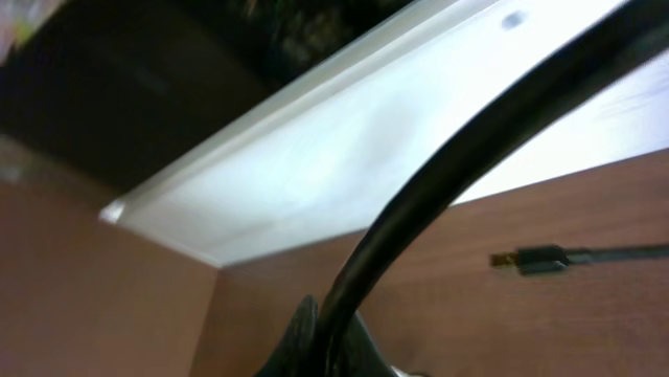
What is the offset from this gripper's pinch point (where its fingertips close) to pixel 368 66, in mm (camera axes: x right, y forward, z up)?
(51, 373, 202)

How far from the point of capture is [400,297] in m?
0.676

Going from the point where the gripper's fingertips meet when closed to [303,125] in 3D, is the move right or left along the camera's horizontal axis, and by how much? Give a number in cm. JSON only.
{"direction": "left", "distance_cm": 4.6}

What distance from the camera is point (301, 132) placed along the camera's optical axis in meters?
0.584

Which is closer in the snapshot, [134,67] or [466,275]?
[466,275]

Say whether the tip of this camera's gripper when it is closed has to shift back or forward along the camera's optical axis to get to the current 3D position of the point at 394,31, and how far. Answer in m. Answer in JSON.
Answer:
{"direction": "forward", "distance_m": 0.350}

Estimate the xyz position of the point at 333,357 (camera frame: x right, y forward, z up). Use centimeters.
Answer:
(0.0, 6.8, -3.4)

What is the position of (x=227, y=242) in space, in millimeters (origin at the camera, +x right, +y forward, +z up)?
(-310, 1011, -161)

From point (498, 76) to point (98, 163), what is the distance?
1049 mm

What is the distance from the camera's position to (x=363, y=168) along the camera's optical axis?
2.113 ft

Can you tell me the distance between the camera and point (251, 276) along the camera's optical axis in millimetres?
1035

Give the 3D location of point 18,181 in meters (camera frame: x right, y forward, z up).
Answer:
(-0.767, 0.824, 0.016)

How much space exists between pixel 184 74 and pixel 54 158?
551 mm

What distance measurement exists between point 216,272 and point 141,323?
0.903ft

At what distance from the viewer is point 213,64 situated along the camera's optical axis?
141.5 cm

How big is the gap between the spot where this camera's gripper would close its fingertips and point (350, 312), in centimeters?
2.8

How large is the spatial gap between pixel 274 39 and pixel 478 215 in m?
1.249

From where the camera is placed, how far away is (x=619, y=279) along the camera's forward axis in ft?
1.548

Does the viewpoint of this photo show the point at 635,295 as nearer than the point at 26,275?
Yes

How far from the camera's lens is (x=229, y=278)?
1.117m

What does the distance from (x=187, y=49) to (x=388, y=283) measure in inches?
46.53

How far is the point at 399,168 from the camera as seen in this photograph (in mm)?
631

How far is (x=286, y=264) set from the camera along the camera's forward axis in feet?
3.147

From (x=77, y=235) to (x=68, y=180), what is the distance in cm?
15.5

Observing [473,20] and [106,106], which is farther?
[106,106]

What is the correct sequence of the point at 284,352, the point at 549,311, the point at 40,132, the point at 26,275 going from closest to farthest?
the point at 284,352 < the point at 549,311 < the point at 26,275 < the point at 40,132

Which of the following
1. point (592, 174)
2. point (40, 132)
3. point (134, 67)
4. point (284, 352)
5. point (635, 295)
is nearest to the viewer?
point (284, 352)
